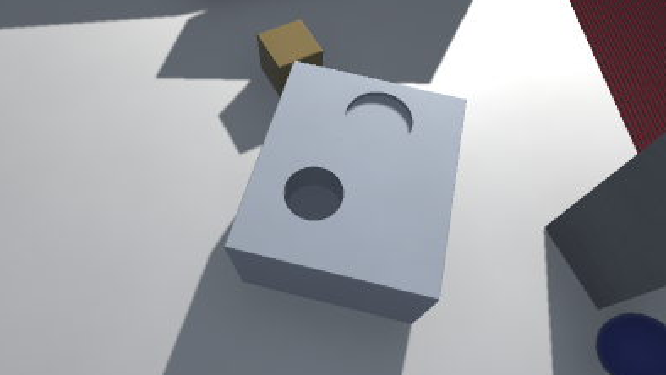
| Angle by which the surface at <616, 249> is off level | 90 degrees |
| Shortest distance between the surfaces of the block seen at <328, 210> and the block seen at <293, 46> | 22 millimetres |
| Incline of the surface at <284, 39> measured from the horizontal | 0 degrees |
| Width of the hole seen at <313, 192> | 30 millimetres |
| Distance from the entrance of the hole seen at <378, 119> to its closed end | 3 millimetres |
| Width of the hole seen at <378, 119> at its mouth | 38 millimetres |
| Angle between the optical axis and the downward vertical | 27 degrees |
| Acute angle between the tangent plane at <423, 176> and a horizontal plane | 0 degrees |
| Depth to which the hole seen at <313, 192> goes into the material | 21 millimetres |
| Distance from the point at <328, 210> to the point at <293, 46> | 128 millimetres |
